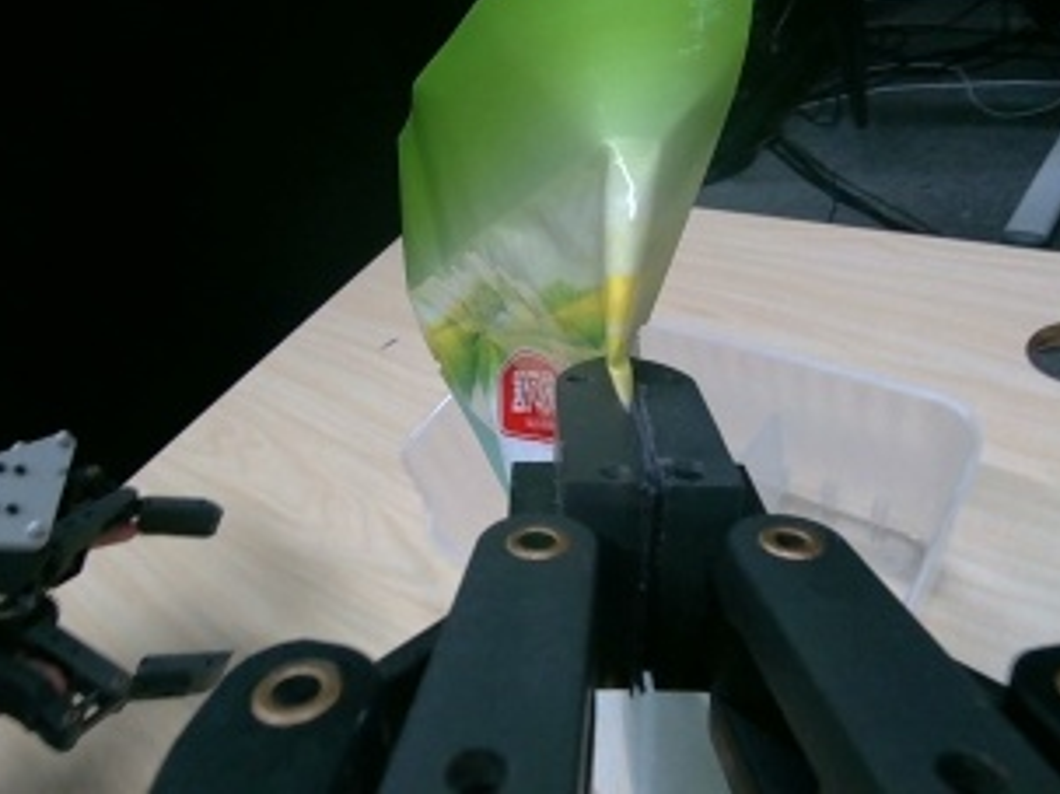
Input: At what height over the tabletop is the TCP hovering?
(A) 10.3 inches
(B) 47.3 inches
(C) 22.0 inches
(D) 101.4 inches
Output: (A) 10.3 inches
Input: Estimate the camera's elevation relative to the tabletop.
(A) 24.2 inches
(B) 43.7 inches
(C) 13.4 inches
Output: (C) 13.4 inches
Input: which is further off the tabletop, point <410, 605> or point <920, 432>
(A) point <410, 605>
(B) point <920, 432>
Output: (B) point <920, 432>
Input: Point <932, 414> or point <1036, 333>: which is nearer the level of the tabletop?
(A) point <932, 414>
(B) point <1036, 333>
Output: (B) point <1036, 333>
